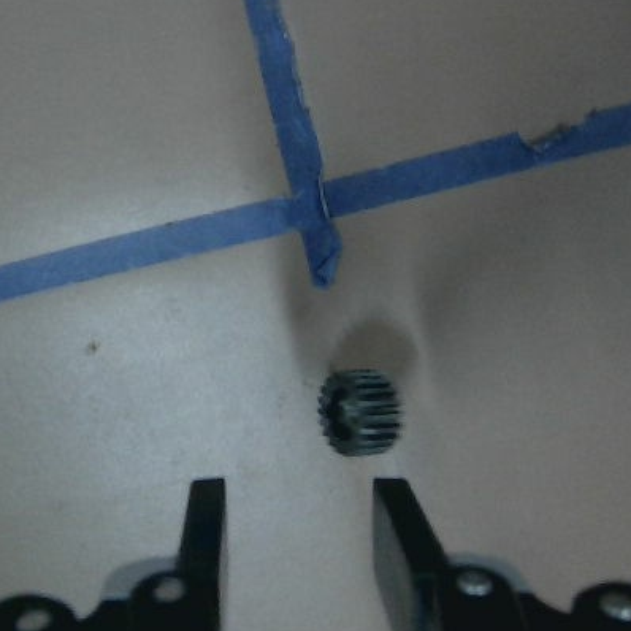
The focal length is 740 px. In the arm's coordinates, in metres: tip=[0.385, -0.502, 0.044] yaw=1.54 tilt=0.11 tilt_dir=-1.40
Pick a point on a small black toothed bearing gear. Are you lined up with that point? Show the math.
Small black toothed bearing gear: pixel (359, 408)
Where the gripper would land: (305, 436)
Gap right in the image: about 0.015 m
Gap up in the image: about 0.013 m
Image right, in the arm's axes = (cos(yaw), sin(yaw)) = (cos(1.54), sin(1.54)) = (0.031, 1.000)
Image up, in the arm's axes = (-sin(yaw), cos(yaw)) = (-1.000, 0.031)
Move = gap right * image right + gap up * image up = 0.015 * (0.031, 1.000) + 0.013 * (-1.000, 0.031) = (-0.013, 0.015) m
Target = tip + move = (0.385, -0.502) + (-0.013, 0.015) = (0.372, -0.487) m
Length of the move = sqrt((-0.013)^2 + 0.015^2) = 0.01985 m
Lined up (within 0.02 m)? 0.01985 < 0.02, so yes
